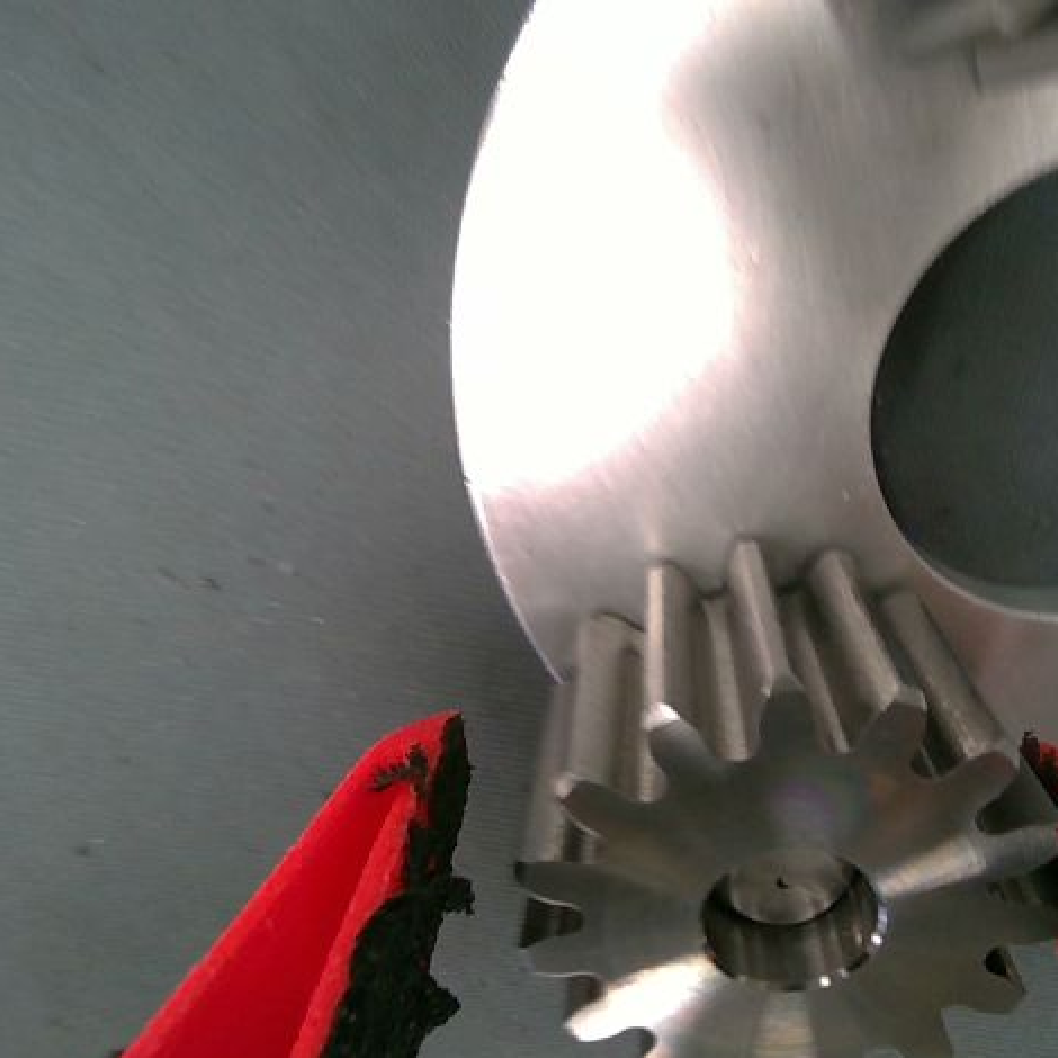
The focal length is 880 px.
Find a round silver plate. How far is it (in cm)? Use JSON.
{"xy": [721, 185], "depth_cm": 8.1}
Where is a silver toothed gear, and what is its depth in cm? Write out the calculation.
Position in the image: (782, 861)
Edges: (534, 811), (1052, 811)
Size in the image = 1052 − 534 = 518 px
Actual size ≈ 4.5 cm
Distance from the camera = focal length × actual size ÷ size in the image = 880 × 4.5 ÷ 518 = 7.6 cm
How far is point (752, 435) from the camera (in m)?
0.09
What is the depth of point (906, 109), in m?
0.08
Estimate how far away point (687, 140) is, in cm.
7.9
